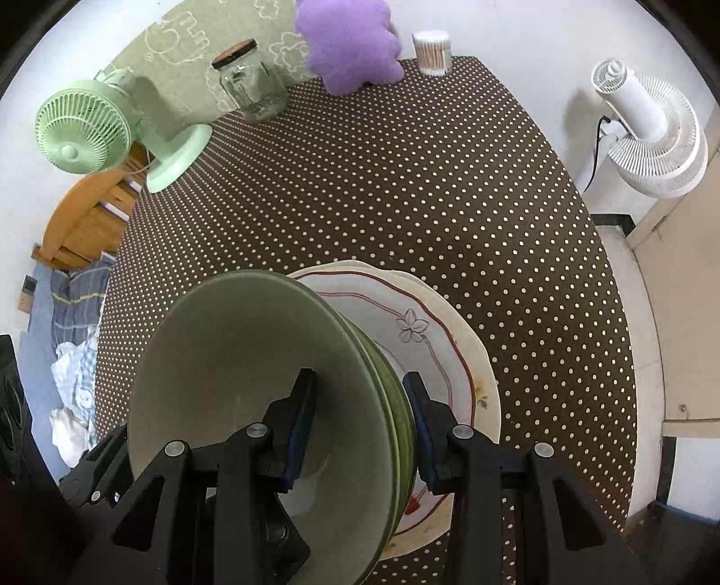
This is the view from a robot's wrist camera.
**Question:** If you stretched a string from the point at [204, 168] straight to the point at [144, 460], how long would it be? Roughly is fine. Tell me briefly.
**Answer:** Around 42cm, point to point.

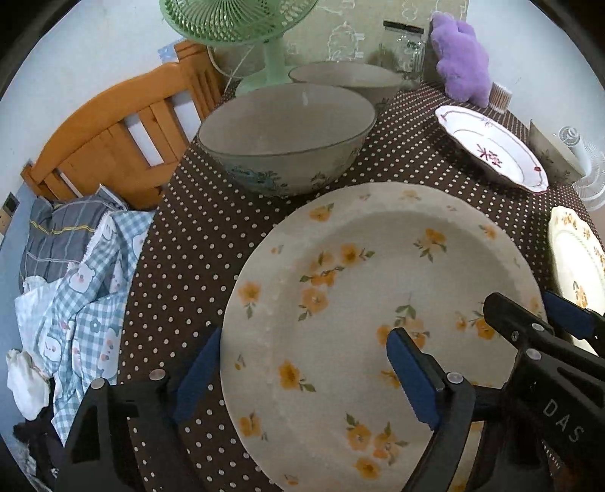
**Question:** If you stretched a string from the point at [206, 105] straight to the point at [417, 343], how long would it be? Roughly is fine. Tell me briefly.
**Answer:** Around 56cm, point to point.

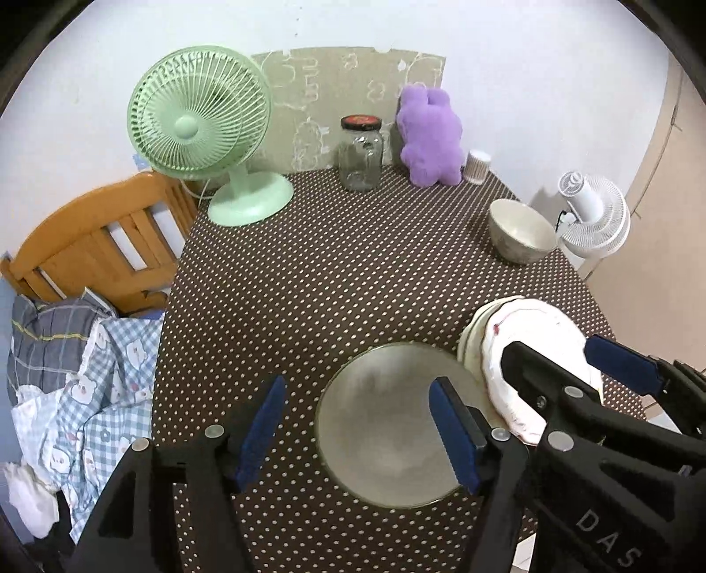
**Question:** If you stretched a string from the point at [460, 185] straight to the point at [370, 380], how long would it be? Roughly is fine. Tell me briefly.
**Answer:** Around 50cm, point to point.

